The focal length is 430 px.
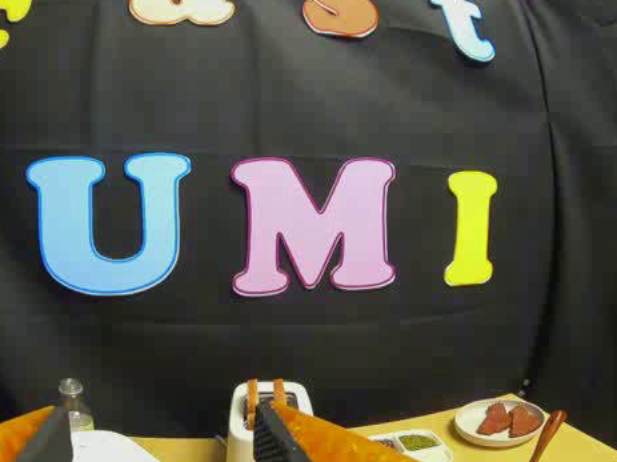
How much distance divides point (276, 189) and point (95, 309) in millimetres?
453

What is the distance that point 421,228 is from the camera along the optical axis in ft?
3.150

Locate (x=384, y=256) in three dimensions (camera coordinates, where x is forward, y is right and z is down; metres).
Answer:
(0.931, 0.170, 0.062)

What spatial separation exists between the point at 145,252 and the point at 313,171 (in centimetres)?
39.1

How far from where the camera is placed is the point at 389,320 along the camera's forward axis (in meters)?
0.934

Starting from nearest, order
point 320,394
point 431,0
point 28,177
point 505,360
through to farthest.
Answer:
point 28,177 < point 320,394 < point 431,0 < point 505,360

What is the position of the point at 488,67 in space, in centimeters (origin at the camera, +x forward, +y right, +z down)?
(103.8, 54.0, -48.1)

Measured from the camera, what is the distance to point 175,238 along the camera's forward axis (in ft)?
2.611

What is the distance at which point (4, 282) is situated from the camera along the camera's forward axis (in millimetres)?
668

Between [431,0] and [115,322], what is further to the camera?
[431,0]

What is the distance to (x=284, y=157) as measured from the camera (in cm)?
86.9

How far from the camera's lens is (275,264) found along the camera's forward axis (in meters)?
0.860

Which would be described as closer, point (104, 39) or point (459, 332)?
point (104, 39)

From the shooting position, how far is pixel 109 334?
74.2 centimetres

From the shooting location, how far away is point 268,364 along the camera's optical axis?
33.59 inches

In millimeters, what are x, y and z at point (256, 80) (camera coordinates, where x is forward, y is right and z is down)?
(858, -94, -363)

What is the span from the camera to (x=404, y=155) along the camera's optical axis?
3.104 ft

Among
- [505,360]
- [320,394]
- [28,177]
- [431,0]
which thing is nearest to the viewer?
[28,177]

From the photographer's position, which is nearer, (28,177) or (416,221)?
(28,177)

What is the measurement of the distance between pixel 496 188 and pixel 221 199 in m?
0.703

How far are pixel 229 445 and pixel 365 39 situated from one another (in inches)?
38.54

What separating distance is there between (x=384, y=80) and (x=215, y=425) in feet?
3.094

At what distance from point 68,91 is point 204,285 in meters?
0.534
